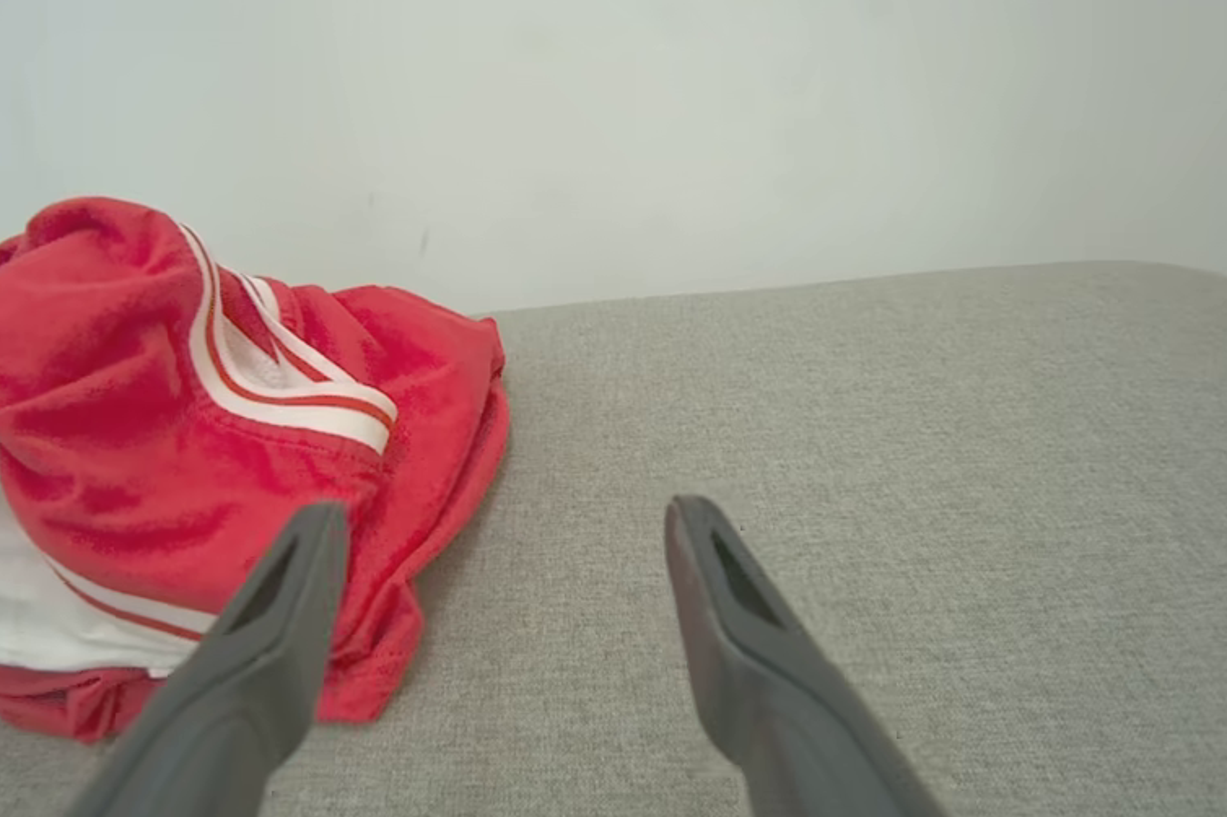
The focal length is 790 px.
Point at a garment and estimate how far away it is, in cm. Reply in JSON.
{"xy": [87, 436], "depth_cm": 19.1}
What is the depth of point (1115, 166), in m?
0.549
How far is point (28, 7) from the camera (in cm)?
53.3
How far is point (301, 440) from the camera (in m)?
0.219
